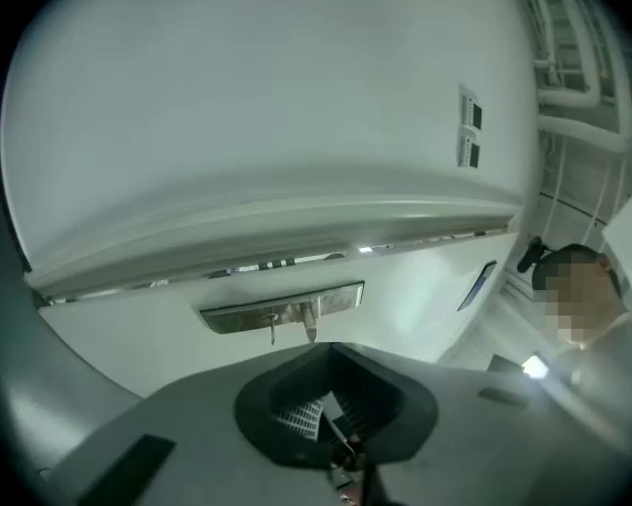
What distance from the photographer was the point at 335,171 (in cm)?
28.3

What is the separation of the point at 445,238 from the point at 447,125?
29.4 cm

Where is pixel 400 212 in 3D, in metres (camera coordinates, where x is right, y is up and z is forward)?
(0.178, 0.089, 0.327)

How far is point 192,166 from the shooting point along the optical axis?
0.742ft

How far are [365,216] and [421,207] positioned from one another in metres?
0.144

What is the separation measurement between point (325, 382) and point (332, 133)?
331 millimetres

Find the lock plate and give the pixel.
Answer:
(237, 317)

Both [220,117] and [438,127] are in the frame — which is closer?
[220,117]

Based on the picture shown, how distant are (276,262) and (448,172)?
46.3 centimetres

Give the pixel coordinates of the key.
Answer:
[272, 320]

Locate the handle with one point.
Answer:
[310,328]

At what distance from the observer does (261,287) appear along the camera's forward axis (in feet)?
1.036

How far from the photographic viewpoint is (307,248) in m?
0.314

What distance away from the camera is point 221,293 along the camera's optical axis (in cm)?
30.4

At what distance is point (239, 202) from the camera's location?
261mm

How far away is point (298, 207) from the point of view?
0.920ft

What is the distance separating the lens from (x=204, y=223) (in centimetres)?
25.5

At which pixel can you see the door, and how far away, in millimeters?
(414, 296), 463 millimeters

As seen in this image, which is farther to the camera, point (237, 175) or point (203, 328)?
point (203, 328)

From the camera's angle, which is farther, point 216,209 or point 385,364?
point 216,209

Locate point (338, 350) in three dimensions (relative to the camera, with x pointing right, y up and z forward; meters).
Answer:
(0.013, -0.058, 0.089)
